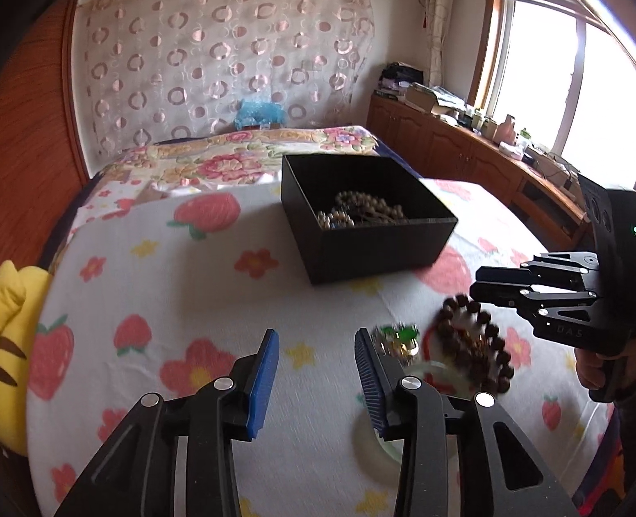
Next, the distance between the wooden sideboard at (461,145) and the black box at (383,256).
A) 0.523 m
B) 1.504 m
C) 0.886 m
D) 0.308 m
B) 1.504 m
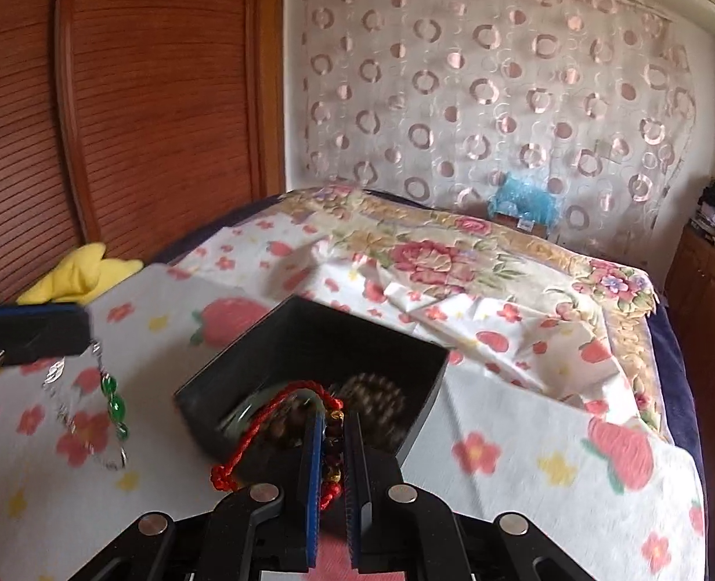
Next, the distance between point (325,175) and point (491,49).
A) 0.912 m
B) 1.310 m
B) 1.310 m
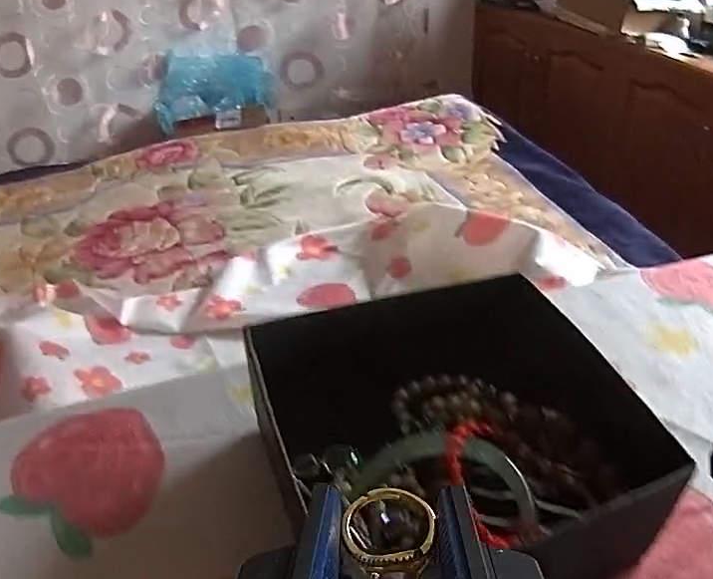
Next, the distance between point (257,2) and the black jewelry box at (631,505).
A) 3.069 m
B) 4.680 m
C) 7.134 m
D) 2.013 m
D) 2.013 m
